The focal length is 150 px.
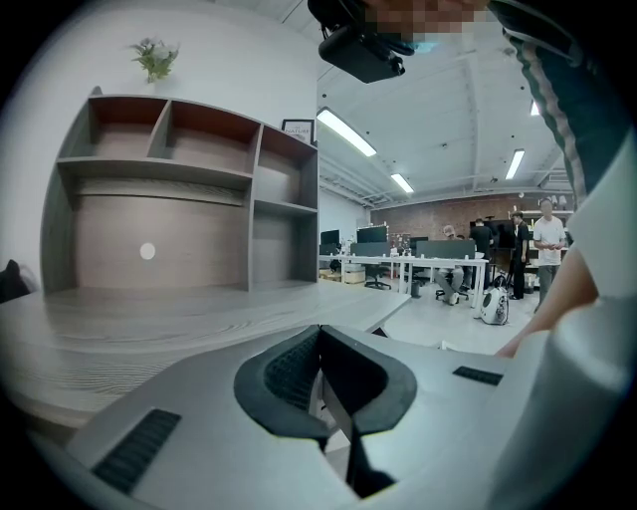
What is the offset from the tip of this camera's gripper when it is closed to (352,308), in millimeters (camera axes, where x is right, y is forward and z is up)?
(61, 189, -61)

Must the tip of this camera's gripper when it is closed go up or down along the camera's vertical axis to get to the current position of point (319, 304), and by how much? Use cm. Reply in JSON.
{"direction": "down", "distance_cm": 5.9}

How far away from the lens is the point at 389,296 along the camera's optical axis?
14.97 inches

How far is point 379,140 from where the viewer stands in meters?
2.391

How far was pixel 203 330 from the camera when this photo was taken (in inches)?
6.90

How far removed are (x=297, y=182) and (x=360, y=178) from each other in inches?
145.28

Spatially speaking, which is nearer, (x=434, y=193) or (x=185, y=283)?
(x=185, y=283)

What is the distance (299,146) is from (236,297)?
608mm

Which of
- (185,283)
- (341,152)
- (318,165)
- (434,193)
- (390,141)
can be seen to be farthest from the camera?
(434,193)

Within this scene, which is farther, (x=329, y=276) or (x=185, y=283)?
(x=329, y=276)

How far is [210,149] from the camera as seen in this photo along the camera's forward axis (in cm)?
41.3

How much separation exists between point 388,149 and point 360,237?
6.444 feet

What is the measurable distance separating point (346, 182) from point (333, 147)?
4.944 ft

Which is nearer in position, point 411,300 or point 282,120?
point 282,120

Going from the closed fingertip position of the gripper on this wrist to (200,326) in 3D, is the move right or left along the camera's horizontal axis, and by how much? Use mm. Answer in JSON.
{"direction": "left", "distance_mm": 192}

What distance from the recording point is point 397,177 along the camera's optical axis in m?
3.073

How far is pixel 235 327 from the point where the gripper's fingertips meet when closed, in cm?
17.3

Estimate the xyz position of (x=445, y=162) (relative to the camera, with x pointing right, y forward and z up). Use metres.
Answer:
(2.962, 2.629, 2.140)

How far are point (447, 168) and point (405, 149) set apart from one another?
4.783 feet

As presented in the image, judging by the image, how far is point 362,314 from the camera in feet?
0.866

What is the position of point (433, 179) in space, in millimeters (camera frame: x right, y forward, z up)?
(3274, 3494, 2125)

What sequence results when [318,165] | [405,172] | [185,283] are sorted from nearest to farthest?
[185,283]
[318,165]
[405,172]

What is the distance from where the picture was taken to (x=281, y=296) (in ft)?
1.251

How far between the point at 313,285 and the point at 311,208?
0.286m

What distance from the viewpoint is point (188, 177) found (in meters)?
0.339

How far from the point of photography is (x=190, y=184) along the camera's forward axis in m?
0.373

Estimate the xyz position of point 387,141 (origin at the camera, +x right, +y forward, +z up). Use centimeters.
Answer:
(131.3, 239.0, 216.3)
